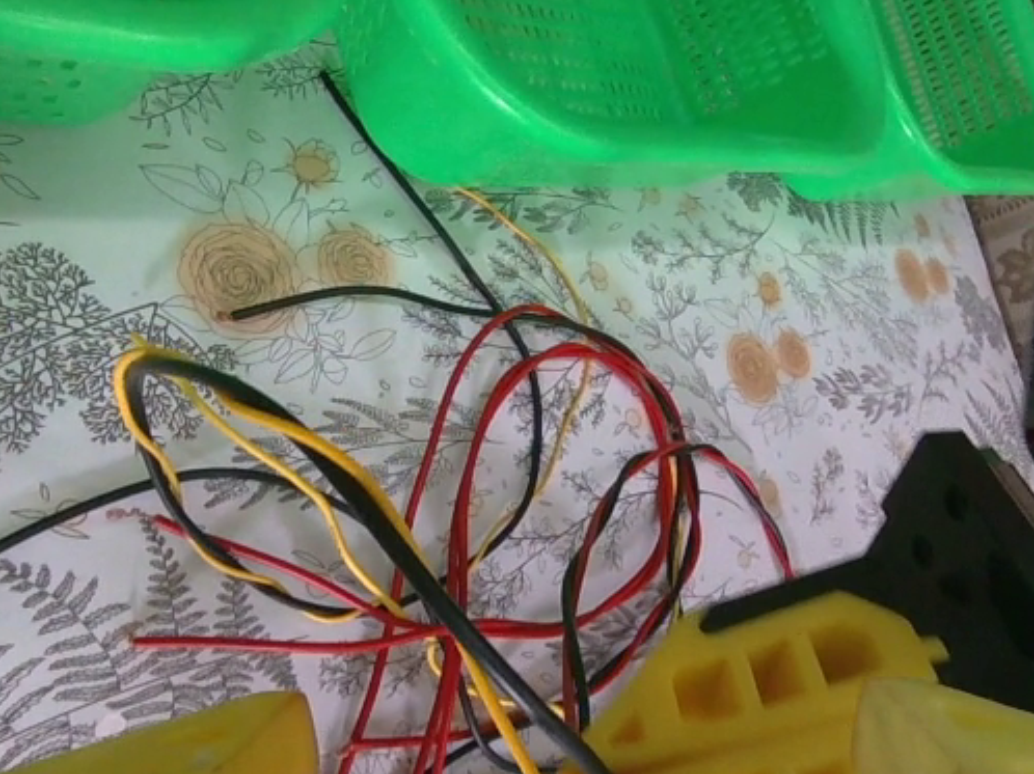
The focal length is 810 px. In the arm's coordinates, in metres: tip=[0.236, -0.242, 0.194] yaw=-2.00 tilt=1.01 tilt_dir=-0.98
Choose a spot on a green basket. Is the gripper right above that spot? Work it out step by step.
Green basket: at (25, 23)
Where the gripper would land: (179, 729)
Gap right in the image ≈ -0.071 m
Gap up in the image ≈ 0.124 m
Image right, in the arm's axes = (cos(yaw), sin(yaw)) = (cos(-2.00), sin(-2.00)) = (-0.416, -0.909)
Image up, in the arm's axes = (-sin(yaw), cos(yaw)) = (0.909, -0.416)
Move = gap right · image right + gap up · image up = -0.071 · (-0.416, -0.909) + 0.124 · (0.909, -0.416) = (0.142, 0.013) m
Goal = tip + move = (0.236, -0.242) + (0.142, 0.013) = (0.378, -0.229) m
Length of the move = √(0.142² + 0.013²) = 0.143 m
Lined up (within 0.02 m)? 0.143 ≥ 0.02, so no
